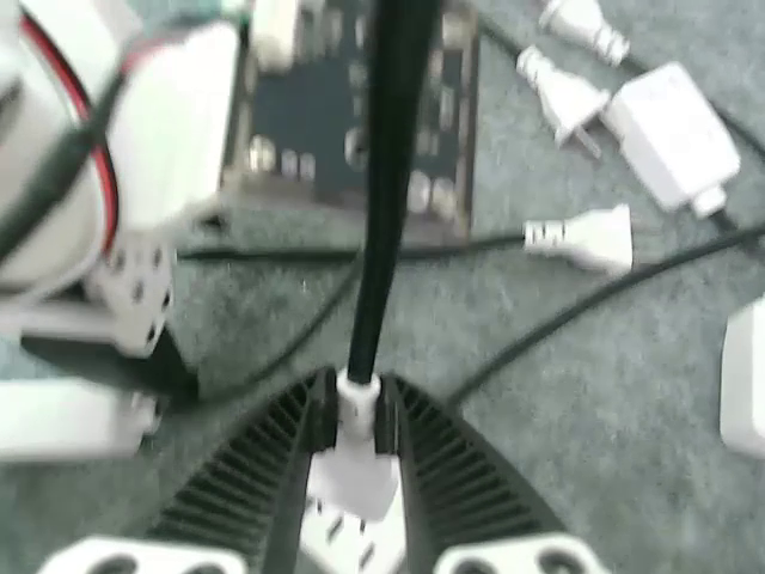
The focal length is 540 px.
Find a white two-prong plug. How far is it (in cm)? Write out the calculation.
Pixel: (595, 238)
Endpoints: (525, 239), (631, 239)
Span in pixels = 631 - 525 = 106 px
Physical span ~ 3.8 cm
Depth = focal length * physical span / span in pixels = 540 * 3.8 / 106 = 19.4 cm
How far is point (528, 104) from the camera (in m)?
0.23
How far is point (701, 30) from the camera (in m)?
0.24
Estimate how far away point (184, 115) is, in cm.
8.1
